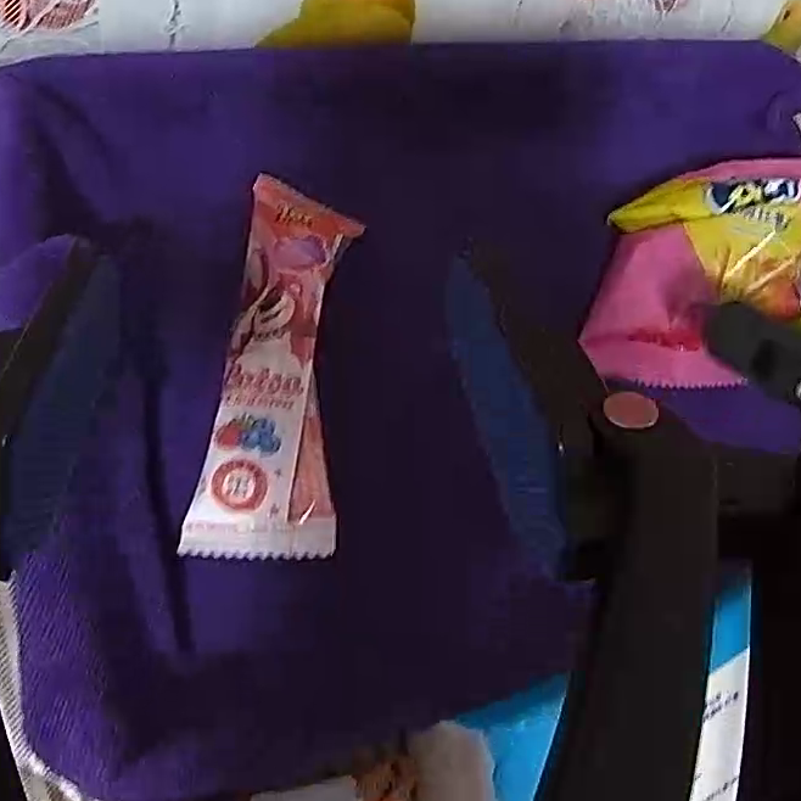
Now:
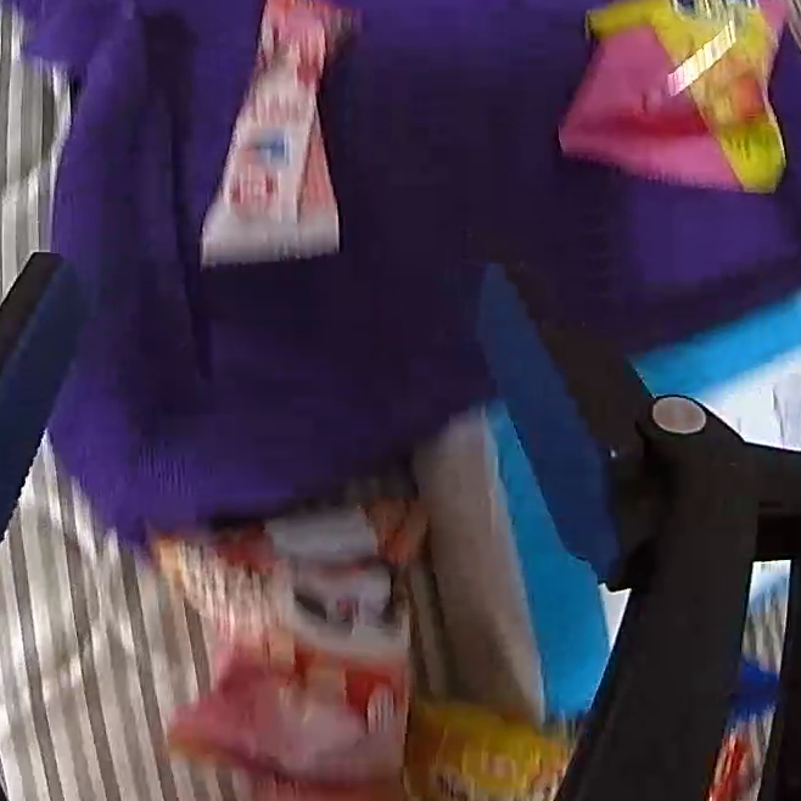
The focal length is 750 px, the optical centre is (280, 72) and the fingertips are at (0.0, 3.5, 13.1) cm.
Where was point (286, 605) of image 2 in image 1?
out of view
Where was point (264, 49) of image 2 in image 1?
[252, 279]
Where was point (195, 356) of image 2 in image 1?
[176, 638]
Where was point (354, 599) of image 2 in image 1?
out of view
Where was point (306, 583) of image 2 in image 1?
out of view
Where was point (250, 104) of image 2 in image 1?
[235, 368]
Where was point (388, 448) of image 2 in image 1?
[383, 735]
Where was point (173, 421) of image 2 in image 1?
[155, 727]
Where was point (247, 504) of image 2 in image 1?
[232, 790]
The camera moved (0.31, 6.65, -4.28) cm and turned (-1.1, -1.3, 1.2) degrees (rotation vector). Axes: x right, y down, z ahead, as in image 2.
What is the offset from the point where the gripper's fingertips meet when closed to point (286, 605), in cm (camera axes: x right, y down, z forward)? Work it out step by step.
Same point in image 1: out of view, so can't triangulate
Estimated depth ≈ 13.9 cm
Right of the camera ≈ 0.1 cm
Down from the camera ≈ 12.1 cm
From the fingertips = (right, down, depth) - fingertips = (0.1, 12.1, 13.9) - (0.0, 3.5, 13.1) = (0.1, 8.6, 0.8) cm
Between the fingers? no
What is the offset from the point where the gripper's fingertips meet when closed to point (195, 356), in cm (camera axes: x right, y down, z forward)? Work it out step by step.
Same point in image 1: (176, 638)
Lens distortion: too large to triangulate
Estimated depth ≈ 20.0 cm
Right of the camera ≈ -2.4 cm
Down from the camera ≈ 8.0 cm
From the fingertips = (right, down, depth) - fingertips = (-2.4, 8.0, 20.0) - (0.0, 3.5, 13.1) = (-2.4, 4.5, 6.9) cm
Between the fingers? no
